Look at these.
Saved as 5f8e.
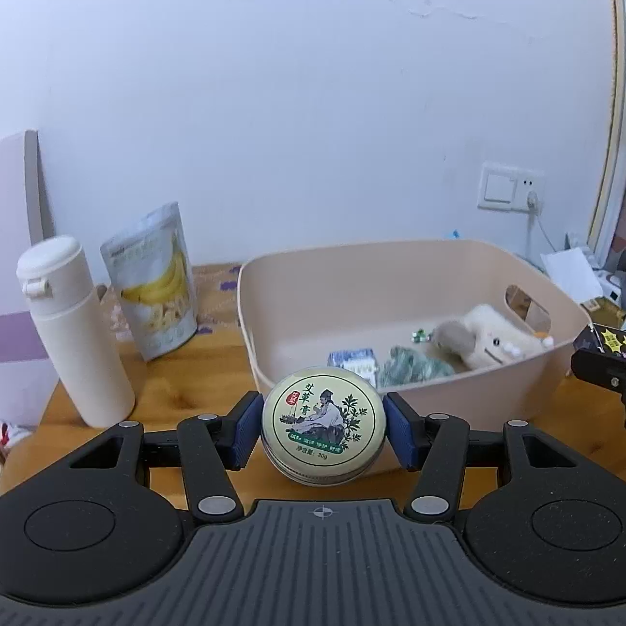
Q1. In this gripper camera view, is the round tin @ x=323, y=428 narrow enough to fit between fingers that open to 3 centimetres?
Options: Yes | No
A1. No

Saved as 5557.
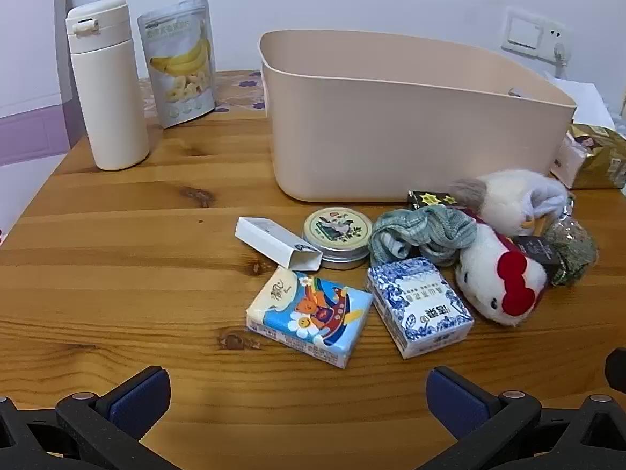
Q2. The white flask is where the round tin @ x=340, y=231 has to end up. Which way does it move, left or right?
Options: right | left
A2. left

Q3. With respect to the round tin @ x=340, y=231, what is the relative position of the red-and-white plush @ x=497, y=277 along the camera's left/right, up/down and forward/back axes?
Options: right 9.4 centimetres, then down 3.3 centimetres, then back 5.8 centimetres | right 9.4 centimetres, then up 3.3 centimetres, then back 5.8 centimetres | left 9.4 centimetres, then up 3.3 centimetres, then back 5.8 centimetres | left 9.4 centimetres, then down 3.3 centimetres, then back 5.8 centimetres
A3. right 9.4 centimetres, then down 3.3 centimetres, then back 5.8 centimetres

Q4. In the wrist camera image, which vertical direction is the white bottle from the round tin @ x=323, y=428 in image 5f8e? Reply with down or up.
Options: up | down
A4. up

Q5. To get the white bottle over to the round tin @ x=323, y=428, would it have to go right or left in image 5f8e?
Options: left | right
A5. right

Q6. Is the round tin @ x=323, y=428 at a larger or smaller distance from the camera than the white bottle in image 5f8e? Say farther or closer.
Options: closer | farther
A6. closer

